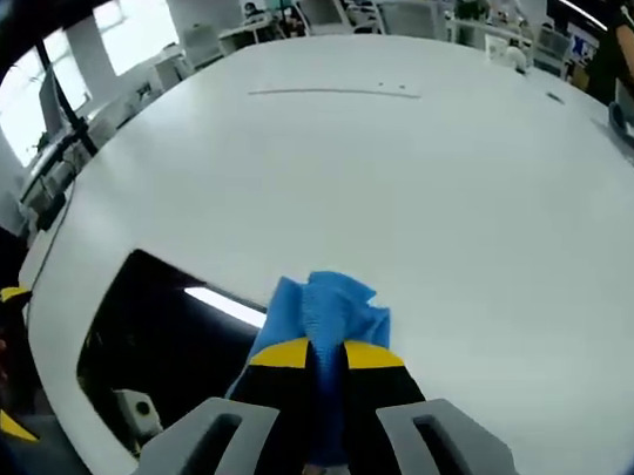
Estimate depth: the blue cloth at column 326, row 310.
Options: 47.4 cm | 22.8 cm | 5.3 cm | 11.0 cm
11.0 cm

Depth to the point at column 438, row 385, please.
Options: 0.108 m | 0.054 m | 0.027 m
0.108 m

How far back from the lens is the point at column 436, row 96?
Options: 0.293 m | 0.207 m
0.293 m

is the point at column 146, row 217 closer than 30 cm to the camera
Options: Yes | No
Yes

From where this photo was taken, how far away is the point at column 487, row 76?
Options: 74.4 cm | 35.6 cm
35.6 cm

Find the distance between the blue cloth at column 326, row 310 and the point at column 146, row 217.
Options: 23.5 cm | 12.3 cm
23.5 cm

